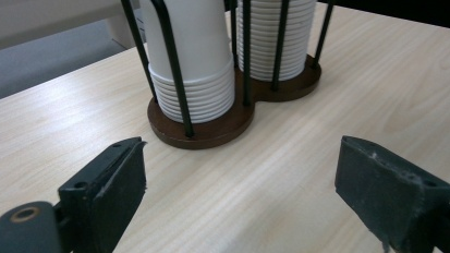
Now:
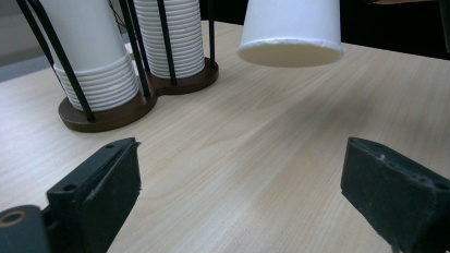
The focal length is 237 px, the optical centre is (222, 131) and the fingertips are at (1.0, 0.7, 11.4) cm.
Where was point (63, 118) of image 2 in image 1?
[156, 129]
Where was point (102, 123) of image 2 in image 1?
[204, 141]
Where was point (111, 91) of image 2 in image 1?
[214, 102]
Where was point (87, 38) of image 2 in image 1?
[200, 43]
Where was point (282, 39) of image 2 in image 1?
out of view
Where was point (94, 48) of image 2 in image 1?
[205, 54]
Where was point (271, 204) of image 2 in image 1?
out of view
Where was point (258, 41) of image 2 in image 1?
out of view
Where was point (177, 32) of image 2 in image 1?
[292, 27]
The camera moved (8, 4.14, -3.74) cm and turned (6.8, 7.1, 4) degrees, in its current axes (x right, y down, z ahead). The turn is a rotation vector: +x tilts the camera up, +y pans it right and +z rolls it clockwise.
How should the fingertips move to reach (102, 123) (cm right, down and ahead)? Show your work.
Same point in image 1: (204, 141)
Lens distortion: small
Corrected for the turn = (204, 141) rotated by (-6.8, -7.1, -4) degrees = (175, 172)
Shift in x = 175 − 102 = 73 px
Pixels from centre = 175 − 222 = -47 px
Depth = (focal length × move right − pixels from centre × move ahead) / shift = (237 × 8 − (-47) × (-3.74)) / 73 = (1896 − 175.78) / 73 = 1720.22 / 73 = 23.6 cm
Right of the camera = (x − centre x) × depth / focal length = (102 − 222) × 23.6 / 237 = -11.9 cm
Down from the camera = (y − centre y) × depth / focal length = (123 − 131) × 23.6 / 237 = -0.8 cm
Offset = (right, down, depth) − fingertips = (-11.9, -0.8, 23.6) − (1.0, 0.7, 11.4) = (-12.9, -1.5, 12.2) cm
Would the fingertips close on that exact spot? no
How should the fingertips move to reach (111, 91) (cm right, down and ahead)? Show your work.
Same point in image 1: (214, 102)
Lens distortion: small
Corrected for the turn = (214, 102) rotated by (-6.8, -7.1, -4) degrees = (183, 132)
Shift in x = 183 − 111 = 72 px
Pixels from centre = 183 − 222 = -39 px
Depth = (focal length × move right − pixels from centre × move ahead) / shift = (237 × 8 − (-39) × (-3.74)) / 72 = (1896 − 145.86) / 72 = 1750.14 / 72 = 24.3 cm
Right of the camera = (x − centre x) × depth / focal length = (111 − 222) × 24.3 / 237 = -11.4 cm
Down from the camera = (y − centre y) × depth / focal length = (91 − 131) × 24.3 / 237 = -4.1 cm
Offset = (right, down, depth) − fingertips = (-11.4, -4.1, 24.3) − (1.0, 0.7, 11.4) = (-12.4, -4.8, 12.9) cm
Would the fingertips close on that exact spot? no
